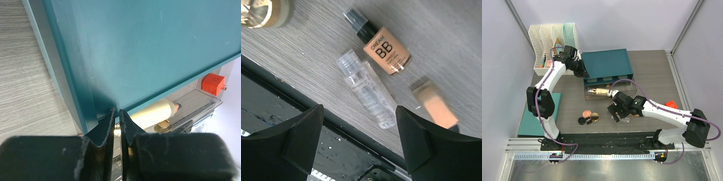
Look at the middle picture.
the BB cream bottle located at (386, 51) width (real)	3 centimetres.
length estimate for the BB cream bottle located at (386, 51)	9 centimetres.
